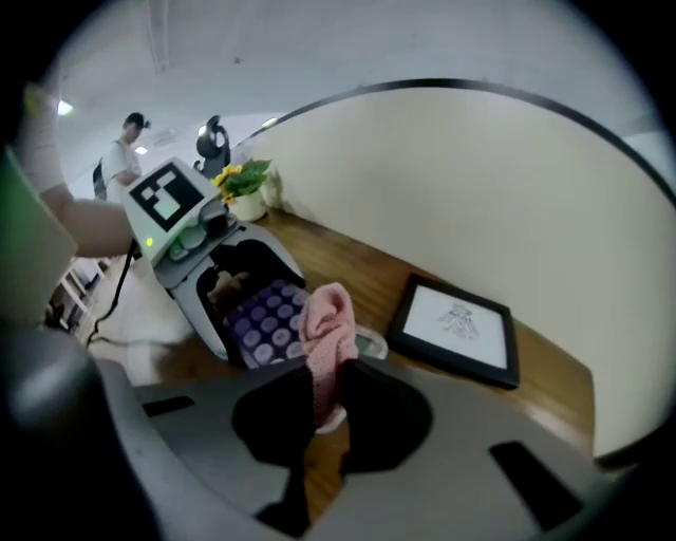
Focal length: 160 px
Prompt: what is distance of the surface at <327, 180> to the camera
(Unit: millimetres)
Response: Around 301 mm.

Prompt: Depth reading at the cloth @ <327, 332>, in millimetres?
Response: I'd say 103 mm.

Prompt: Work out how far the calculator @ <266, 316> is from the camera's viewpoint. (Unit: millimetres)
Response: 146 mm or so.

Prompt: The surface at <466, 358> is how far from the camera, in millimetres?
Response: Close to 121 mm.

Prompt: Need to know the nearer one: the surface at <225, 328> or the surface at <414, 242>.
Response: It looks like the surface at <225, 328> is nearer.

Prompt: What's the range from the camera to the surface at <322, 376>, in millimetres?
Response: It's 87 mm away.

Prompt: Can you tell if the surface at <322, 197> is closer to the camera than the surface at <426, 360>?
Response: no

